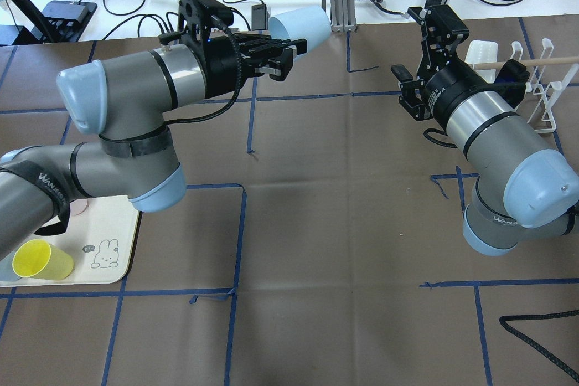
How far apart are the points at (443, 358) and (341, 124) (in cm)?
55.7
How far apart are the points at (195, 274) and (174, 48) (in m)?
0.496
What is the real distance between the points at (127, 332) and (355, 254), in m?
0.482
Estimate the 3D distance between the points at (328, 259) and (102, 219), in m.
0.525
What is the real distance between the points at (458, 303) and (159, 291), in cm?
61.0
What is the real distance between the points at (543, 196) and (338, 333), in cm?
50.9
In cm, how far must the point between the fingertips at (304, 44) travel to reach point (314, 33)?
2.5
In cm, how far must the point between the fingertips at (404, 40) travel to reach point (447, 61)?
11.5
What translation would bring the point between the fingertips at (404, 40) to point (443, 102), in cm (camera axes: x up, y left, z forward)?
-11.5, -2.9, -10.7
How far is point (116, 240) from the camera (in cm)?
85.4
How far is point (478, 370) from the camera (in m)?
0.713
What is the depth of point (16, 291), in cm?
81.9
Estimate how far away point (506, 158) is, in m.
0.401
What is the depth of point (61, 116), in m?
1.006
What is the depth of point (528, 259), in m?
0.793
